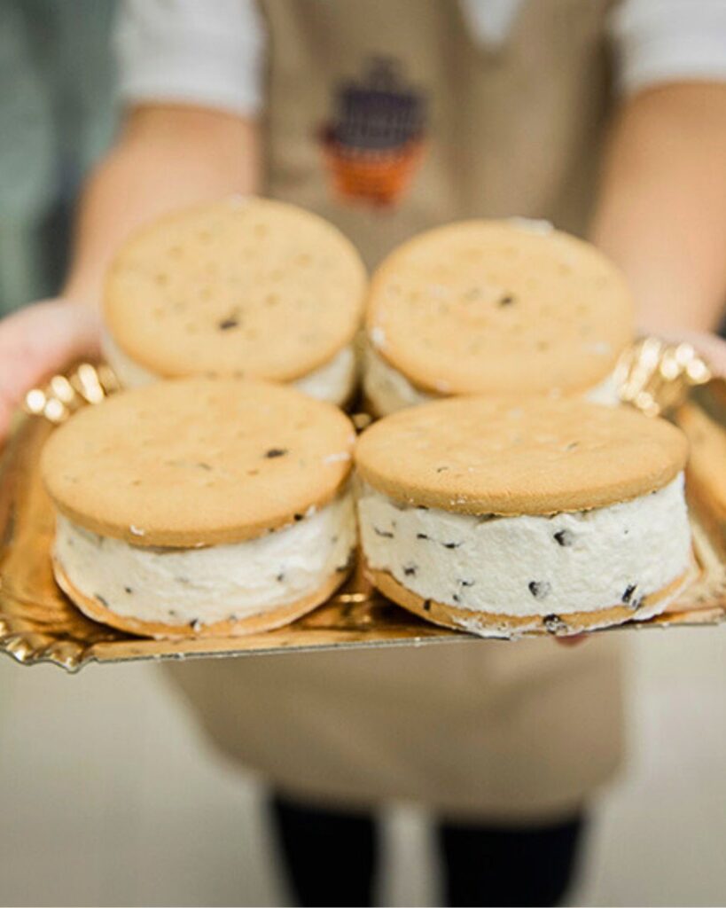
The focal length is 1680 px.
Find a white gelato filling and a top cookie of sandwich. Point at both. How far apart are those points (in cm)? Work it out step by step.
White gelato filling: pixel (530, 552), depth ≈ 45.9 cm
Top cookie of sandwich: pixel (519, 454), depth ≈ 46.7 cm
Offset across the image ≈ 2.7 cm
Depth offset = 46.7 - 45.9 = 0.8 cm
Straight-line distance = sqrt(offset across the image^2 + depth offset^2) = sqrt(2.7^2 + 0.8^2) = 2.8 cm
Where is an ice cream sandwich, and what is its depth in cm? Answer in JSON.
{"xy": [525, 514], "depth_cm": 45.4}
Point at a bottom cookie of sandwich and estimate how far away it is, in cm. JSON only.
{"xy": [523, 622], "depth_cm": 46.8}
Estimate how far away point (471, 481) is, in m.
0.454
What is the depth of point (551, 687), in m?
0.683
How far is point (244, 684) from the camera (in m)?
0.696
